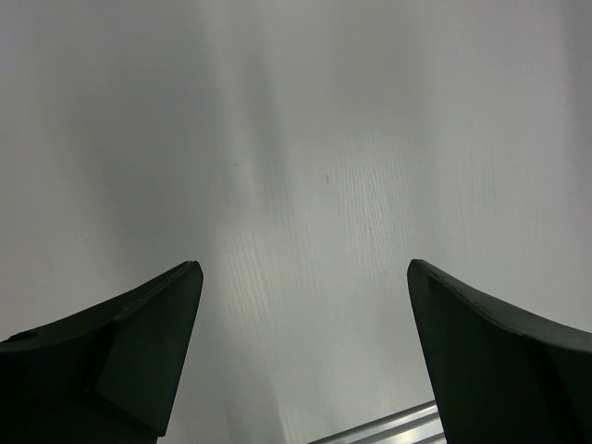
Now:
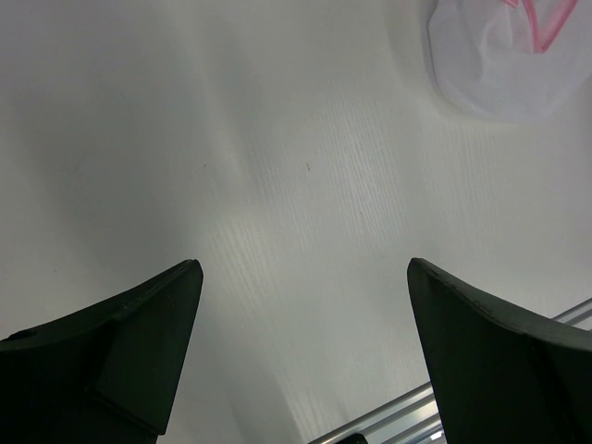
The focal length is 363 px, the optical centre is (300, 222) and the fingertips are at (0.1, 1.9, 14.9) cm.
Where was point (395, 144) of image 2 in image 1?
[409, 170]
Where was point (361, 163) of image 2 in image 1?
[376, 182]
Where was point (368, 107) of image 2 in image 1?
[388, 133]
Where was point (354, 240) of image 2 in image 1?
[362, 255]
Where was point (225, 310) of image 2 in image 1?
[234, 316]
